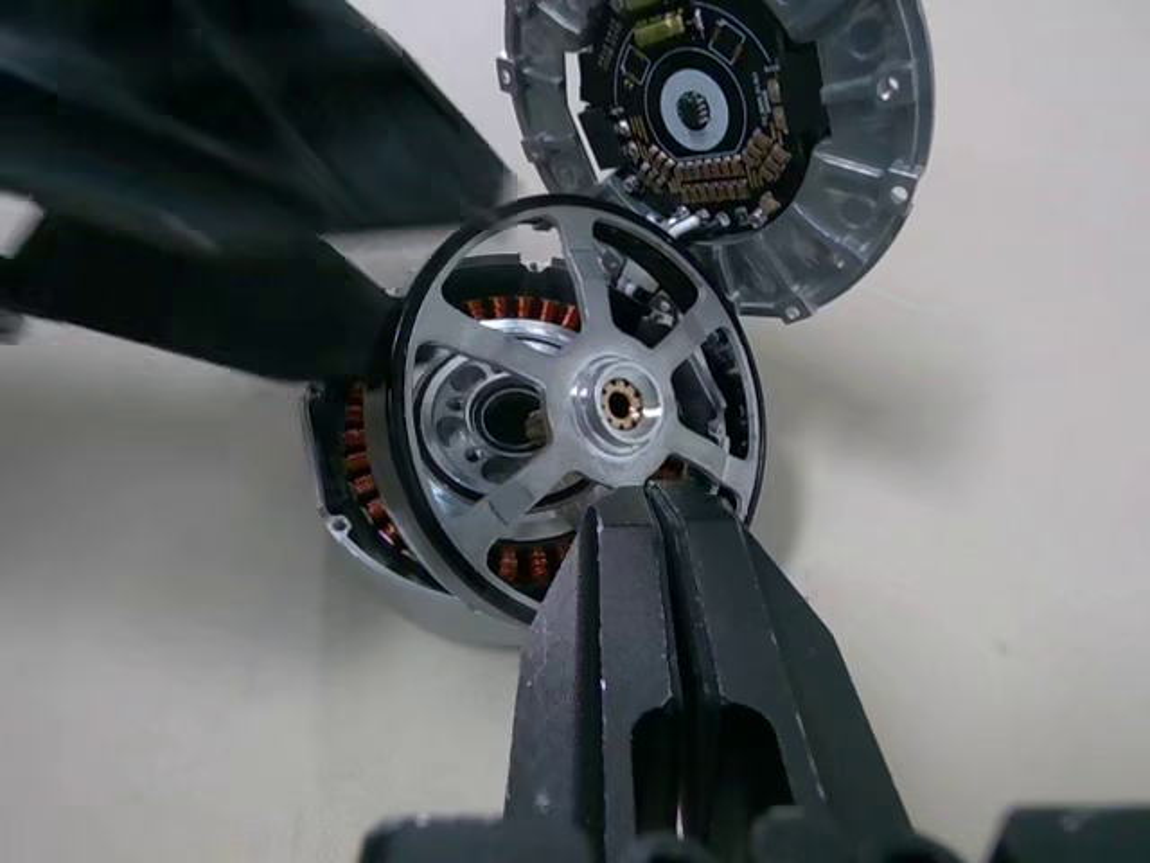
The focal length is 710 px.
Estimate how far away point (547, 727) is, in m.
0.06
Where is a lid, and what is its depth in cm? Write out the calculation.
Position in the image: (760, 126)
Edge pixels: (532, 160), (926, 160)
Size in pixels = 926 - 532 = 394 px
Physical size: about 8.3 cm
Depth = focal length * physical size / size in pixels = 710 * 8.3 / 394 = 15.0 cm
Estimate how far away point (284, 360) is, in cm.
10.6
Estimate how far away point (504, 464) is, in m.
0.12
